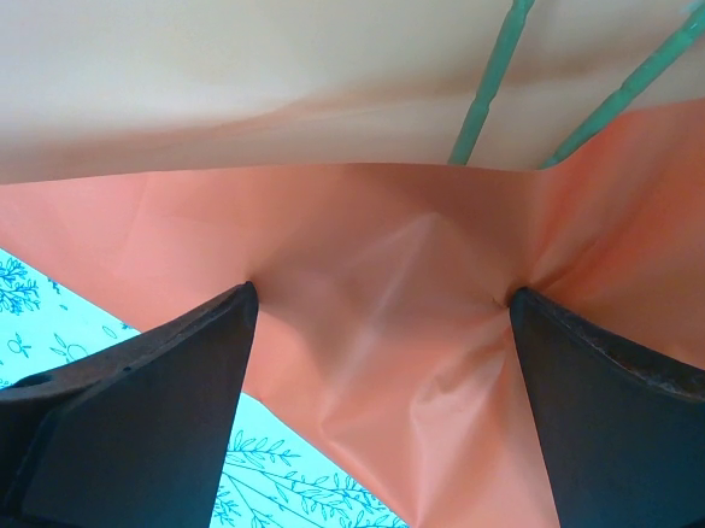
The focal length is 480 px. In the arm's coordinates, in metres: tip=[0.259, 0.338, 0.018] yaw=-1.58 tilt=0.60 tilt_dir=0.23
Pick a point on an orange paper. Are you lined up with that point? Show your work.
Orange paper: pixel (387, 268)
Where the gripper would land if it went straight down: (382, 297)
Gap right in the image ≈ 0.003 m
Gap up in the image ≈ 0.012 m
Image right, in the arm's axes = (cos(yaw), sin(yaw)) = (cos(-1.58), sin(-1.58)) = (-0.009, -1.000)
Image up, in the arm's axes = (-sin(yaw), cos(yaw)) = (1.000, -0.009)
Move = gap right × image right + gap up × image up = 0.003 × (-0.009, -1.000) + 0.012 × (1.000, -0.009) = (0.012, -0.003) m
Target = tip + move = (0.259, 0.338) + (0.012, -0.003) = (0.271, 0.335) m
Distance to move = √(0.012² + (-0.003)²) = 0.012 m
Lined up (within 0.02 m)? 0.012 < 0.02, so yes
